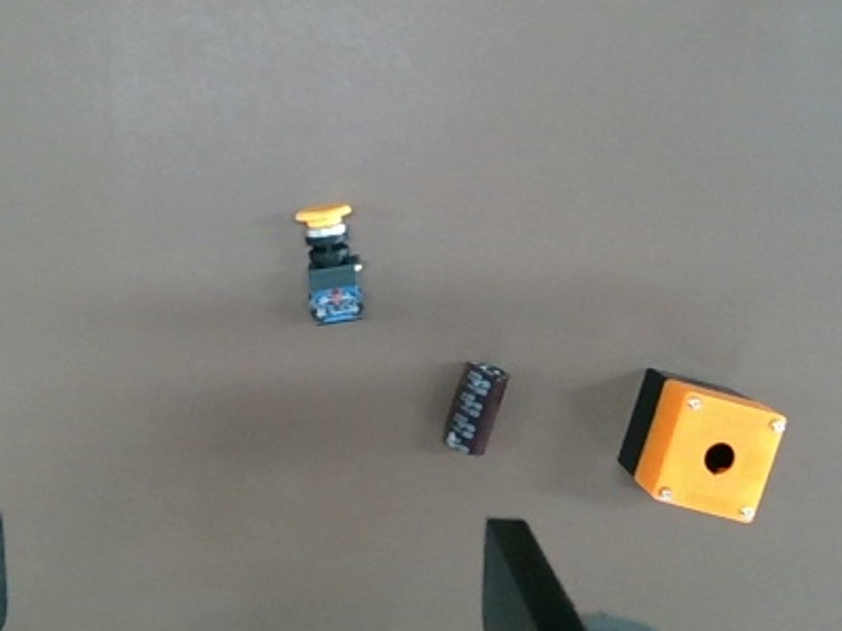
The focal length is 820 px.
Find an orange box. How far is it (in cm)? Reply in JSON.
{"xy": [703, 443], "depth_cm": 53.9}
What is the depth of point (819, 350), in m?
0.59
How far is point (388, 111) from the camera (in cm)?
57.5
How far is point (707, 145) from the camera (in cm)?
57.8
